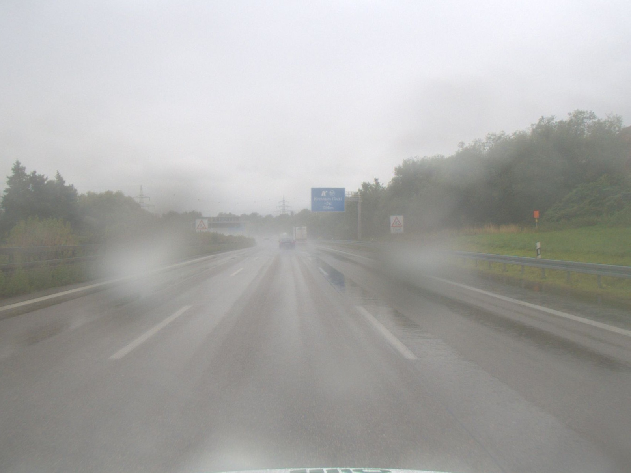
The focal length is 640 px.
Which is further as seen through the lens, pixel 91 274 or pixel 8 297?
pixel 91 274

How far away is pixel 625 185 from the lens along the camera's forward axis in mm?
58409

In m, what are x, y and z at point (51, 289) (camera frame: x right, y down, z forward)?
(-7.61, 1.44, 18.23)

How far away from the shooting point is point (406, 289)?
59.9 meters

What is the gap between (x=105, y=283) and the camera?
2036cm

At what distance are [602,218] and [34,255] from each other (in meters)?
48.1

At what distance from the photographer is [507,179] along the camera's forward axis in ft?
222

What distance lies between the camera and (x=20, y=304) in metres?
14.1

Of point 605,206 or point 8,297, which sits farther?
point 605,206

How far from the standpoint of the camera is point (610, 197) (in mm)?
58312

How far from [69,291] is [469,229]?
46.9 metres

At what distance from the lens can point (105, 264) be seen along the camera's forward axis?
24208 millimetres

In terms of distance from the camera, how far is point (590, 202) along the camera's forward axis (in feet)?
193

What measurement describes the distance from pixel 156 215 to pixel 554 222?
123 feet

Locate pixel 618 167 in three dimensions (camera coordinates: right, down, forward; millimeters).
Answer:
(30587, -6626, 64643)

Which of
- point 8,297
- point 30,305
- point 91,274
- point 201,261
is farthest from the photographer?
point 201,261

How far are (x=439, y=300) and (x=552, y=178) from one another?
1701 cm

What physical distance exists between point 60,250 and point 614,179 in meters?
55.3

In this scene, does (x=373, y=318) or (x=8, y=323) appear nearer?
(x=8, y=323)

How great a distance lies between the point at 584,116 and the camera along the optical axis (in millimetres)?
66419

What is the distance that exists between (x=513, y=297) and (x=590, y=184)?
48.9m

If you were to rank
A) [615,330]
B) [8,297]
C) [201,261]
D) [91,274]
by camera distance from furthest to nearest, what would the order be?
1. [201,261]
2. [91,274]
3. [8,297]
4. [615,330]

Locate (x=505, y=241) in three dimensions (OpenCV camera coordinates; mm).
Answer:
(12332, 332, 41465)
